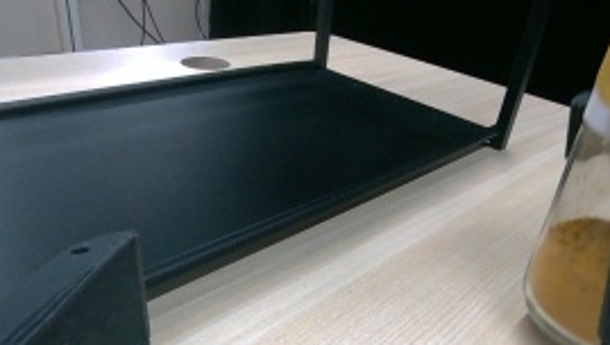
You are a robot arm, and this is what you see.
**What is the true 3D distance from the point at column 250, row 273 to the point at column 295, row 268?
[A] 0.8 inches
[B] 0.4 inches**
A

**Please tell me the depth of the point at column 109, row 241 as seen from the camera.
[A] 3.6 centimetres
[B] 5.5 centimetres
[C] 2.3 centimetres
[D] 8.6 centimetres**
D

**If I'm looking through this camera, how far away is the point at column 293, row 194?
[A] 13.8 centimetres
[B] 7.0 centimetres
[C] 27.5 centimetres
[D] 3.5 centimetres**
C

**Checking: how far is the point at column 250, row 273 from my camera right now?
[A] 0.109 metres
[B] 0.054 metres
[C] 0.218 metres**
C

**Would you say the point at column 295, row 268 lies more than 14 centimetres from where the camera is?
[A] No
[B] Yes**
B

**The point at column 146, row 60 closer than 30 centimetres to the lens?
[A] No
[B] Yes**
A

